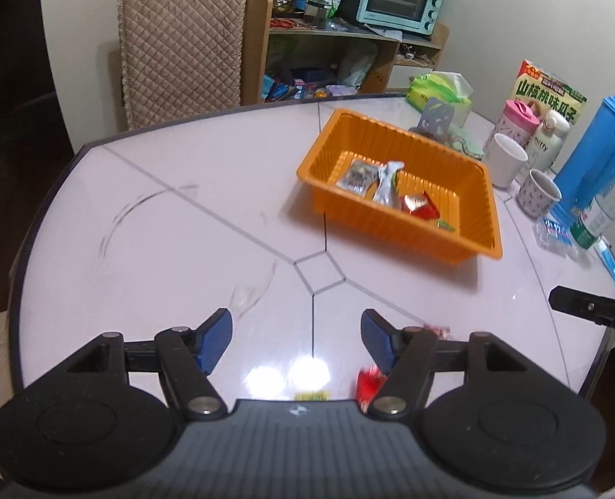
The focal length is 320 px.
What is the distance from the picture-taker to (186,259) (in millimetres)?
348

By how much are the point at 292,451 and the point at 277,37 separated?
1.525 m

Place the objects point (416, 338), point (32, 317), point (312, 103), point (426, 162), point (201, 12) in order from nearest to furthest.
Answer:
point (416, 338) → point (32, 317) → point (426, 162) → point (312, 103) → point (201, 12)

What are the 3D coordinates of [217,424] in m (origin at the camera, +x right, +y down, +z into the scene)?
(-0.018, 0.035, 0.054)

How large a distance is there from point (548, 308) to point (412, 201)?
29.3 centimetres

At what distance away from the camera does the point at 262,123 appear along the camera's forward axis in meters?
0.541

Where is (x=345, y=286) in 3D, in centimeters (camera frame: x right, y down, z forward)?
(4.4, 4.3, 36.4)

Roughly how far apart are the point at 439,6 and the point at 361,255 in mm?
1400

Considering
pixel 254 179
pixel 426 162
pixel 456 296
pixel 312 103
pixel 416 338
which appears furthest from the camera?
pixel 312 103

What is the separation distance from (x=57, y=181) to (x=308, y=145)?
1.413 feet

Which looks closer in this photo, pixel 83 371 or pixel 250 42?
pixel 83 371

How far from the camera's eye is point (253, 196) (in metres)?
0.425

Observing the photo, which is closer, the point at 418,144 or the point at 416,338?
the point at 416,338

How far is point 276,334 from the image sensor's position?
0.315 metres

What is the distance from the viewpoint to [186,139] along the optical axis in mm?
482

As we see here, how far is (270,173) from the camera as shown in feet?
1.505

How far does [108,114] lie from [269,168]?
1.134m

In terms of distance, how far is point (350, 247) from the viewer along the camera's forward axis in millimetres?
399

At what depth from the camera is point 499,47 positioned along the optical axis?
37.44 inches

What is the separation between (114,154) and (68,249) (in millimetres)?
195

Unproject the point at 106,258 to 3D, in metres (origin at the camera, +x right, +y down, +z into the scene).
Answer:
(-0.241, 0.013, 0.326)

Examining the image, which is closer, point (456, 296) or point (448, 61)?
point (456, 296)

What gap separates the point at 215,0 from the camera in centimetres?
77.6
